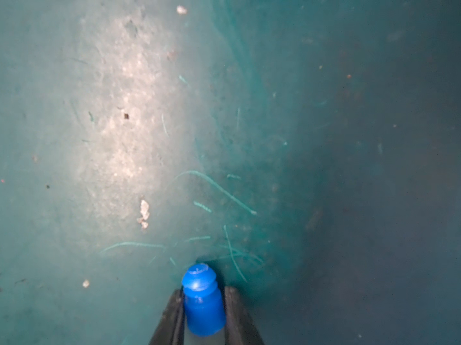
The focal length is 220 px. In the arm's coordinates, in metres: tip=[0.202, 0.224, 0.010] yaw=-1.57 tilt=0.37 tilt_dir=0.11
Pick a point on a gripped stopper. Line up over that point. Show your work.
Gripped stopper: pixel (203, 310)
Going straight down, the gripper lands at: (200, 304)
Gap right in the image ≈ 0.002 m
Gap up in the image ≈ 0.004 m
Image right, in the arm's axes = (cos(yaw), sin(yaw)) = (cos(-1.57), sin(-1.57)) = (0.001, -1.000)
Image up, in the arm's axes = (-sin(yaw), cos(yaw)) = (1.000, 0.001)
Move = gap right × image right + gap up × image up = 0.002 × (0.001, -1.000) + 0.004 × (1.000, 0.001) = (0.004, -0.002) m
New position = tip + move = (0.202, 0.224) + (0.004, -0.002) = (0.206, 0.222) m
Distance to move = √(0.004² + (-0.002)²) = 0.004 m
Lined up before moving (within 0.02 m)? 0.004 < 0.02, so yes
